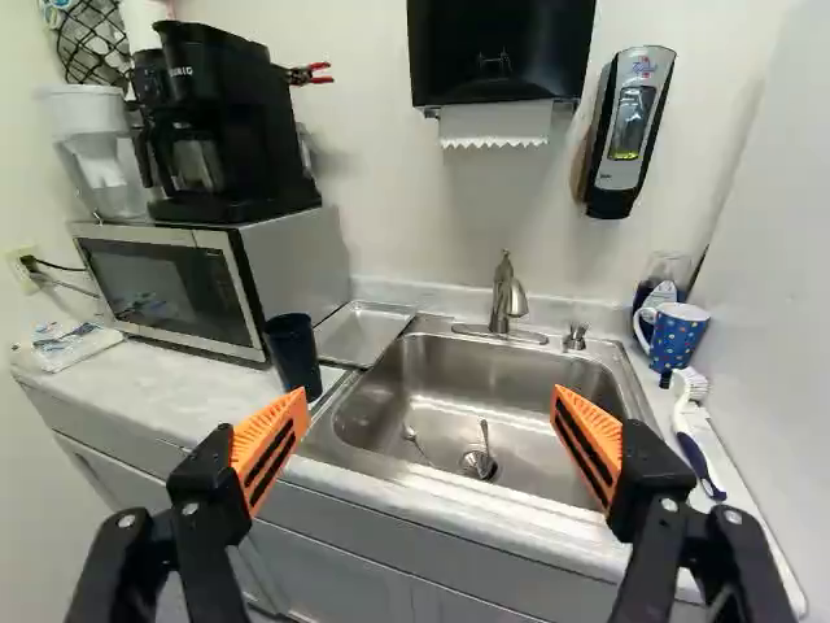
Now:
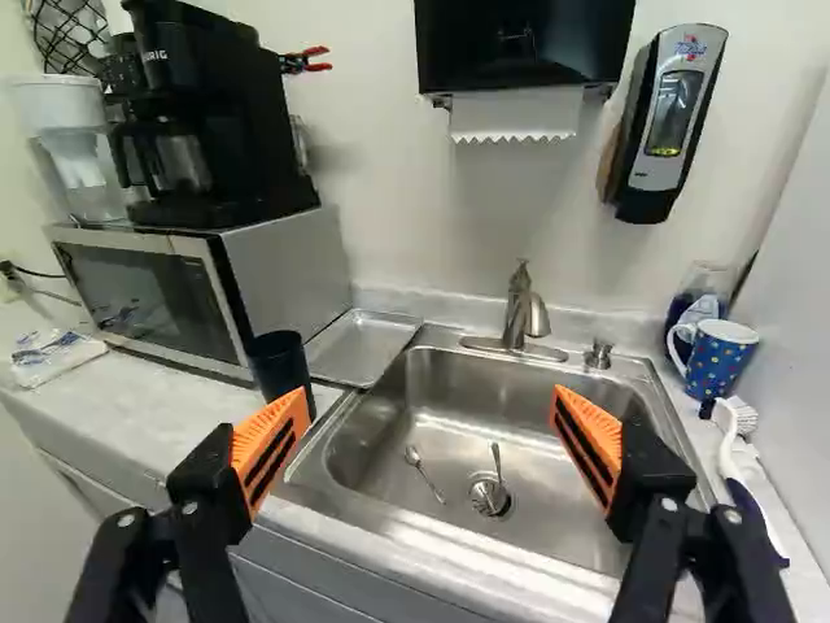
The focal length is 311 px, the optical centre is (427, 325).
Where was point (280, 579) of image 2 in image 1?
[292, 535]
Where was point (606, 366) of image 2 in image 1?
[581, 347]
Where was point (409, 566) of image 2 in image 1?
[408, 501]
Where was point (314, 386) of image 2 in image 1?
[321, 366]
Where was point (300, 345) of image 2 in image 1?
[309, 327]
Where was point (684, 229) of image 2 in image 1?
[644, 223]
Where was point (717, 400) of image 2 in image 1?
[674, 371]
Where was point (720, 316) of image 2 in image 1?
[678, 299]
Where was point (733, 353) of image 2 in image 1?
[686, 330]
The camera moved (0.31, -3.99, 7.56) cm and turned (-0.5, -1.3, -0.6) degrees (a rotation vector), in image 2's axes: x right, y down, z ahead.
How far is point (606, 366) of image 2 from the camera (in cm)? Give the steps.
In image 1: (581, 347)
Lens distortion: small
With the camera's turn undone = (581, 347) rotated by (0.5, 1.3, 0.6) degrees = (590, 346)
Shift in y = 346 - 366 = -20 px
Pixels from centre = 346 - 325 = 21 px
Depth = (focal length * move down - pixels from centre * move ahead) / shift = (311 * (-3.99) - 21 * 7.56) / (-20) = (-1240.89 - 158.76) / (-20) = -1399.65 / (-20) = 70.0 cm
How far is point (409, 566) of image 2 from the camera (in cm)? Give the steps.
In image 1: (408, 501)
Lens distortion: small
With the camera's turn undone = (408, 501) rotated by (0.5, 1.3, 0.6) degrees = (413, 497)
Shift in y = 497 - 566 = -69 px
Pixels from centre = 497 - 325 = 172 px
Depth = (focal length * move down - pixels from centre * move ahead) / shift = (311 * (-3.99) - 172 * 7.56) / (-69) = (-1240.89 - 1300.32) / (-69) = -2541.21 / (-69) = 36.8 cm
